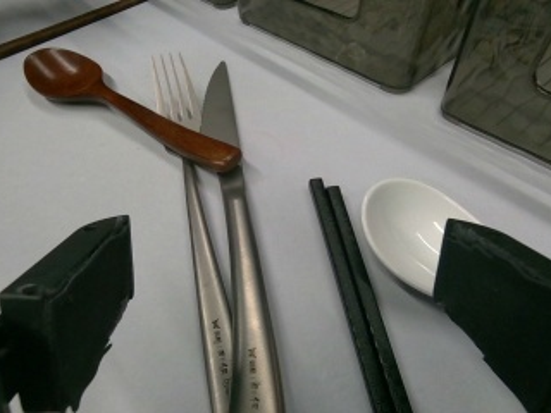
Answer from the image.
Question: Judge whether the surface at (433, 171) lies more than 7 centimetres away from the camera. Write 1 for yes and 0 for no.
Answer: 1

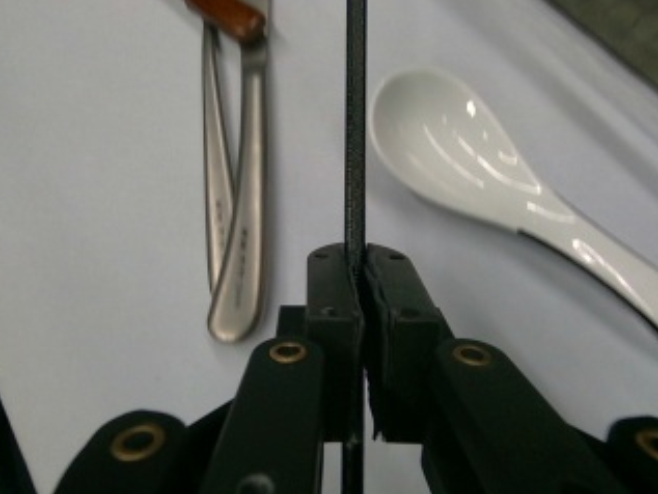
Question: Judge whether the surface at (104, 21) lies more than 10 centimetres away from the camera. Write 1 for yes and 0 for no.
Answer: 1

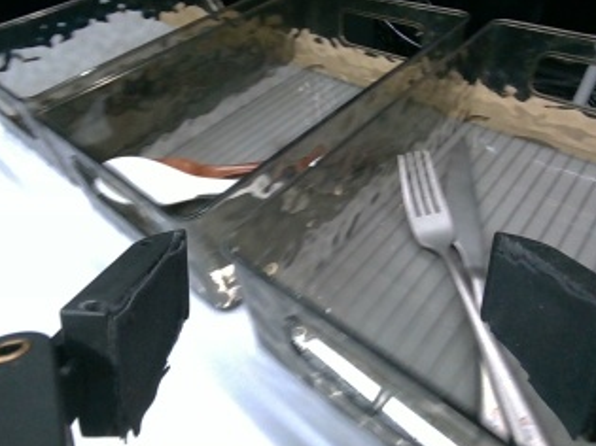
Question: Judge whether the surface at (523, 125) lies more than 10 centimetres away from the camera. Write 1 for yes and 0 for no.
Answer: 1

